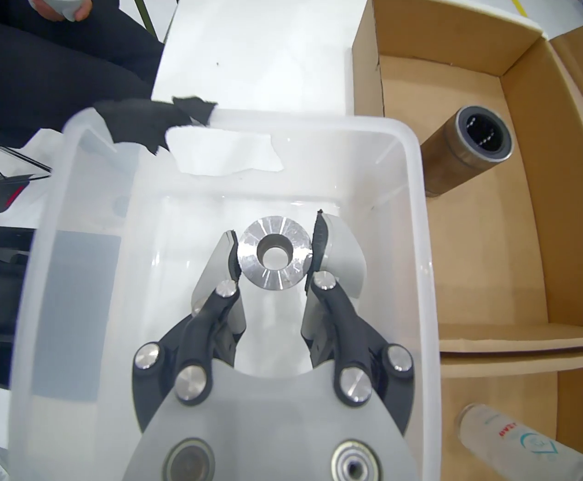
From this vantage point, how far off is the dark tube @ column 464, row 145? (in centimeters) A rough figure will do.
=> 15 cm
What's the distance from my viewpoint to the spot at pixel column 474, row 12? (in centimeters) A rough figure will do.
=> 19 cm
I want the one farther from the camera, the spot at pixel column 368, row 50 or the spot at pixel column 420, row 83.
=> the spot at pixel column 420, row 83
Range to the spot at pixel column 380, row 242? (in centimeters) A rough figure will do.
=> 14 cm
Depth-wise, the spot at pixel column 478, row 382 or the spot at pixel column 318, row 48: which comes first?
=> the spot at pixel column 478, row 382
